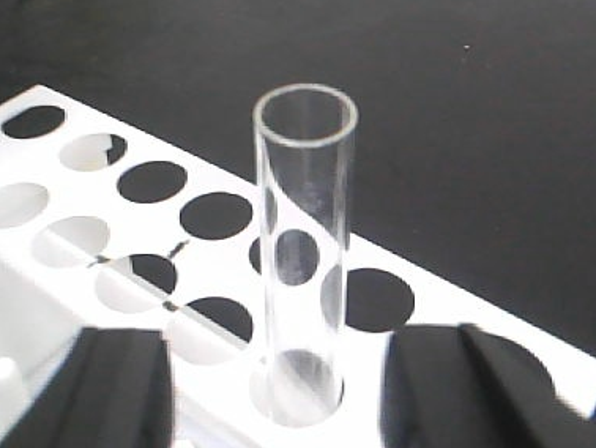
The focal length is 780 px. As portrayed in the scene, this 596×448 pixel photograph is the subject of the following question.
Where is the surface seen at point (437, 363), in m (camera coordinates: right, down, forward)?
(0.019, 0.019, 0.107)

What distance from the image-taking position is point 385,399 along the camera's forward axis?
11.3 centimetres

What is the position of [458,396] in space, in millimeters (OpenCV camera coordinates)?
(20, 22, 101)

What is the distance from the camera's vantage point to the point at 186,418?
0.936ft

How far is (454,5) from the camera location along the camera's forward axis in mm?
554

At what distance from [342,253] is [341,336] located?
0.031 metres

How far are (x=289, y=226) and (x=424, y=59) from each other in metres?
0.380

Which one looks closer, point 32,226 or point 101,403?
point 101,403

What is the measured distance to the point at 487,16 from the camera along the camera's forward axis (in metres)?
0.541

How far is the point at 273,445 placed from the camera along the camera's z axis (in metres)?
0.191

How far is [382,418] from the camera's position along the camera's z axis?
0.385 feet

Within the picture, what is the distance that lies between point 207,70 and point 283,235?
369 mm

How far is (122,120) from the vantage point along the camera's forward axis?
1.512ft

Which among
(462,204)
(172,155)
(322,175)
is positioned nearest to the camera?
(322,175)

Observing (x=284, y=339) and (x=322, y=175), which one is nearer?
(x=322, y=175)

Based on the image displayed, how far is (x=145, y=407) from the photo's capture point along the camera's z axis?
96mm

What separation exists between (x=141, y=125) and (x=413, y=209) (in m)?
0.170

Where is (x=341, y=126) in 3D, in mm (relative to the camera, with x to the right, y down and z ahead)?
(8, -17, 139)

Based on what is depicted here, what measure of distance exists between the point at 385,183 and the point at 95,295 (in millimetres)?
217

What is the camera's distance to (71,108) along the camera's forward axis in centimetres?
29.2

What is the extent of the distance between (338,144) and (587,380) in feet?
0.369

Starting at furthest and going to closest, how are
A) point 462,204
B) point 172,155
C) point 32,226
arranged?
point 462,204, point 172,155, point 32,226

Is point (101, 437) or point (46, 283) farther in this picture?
point (46, 283)
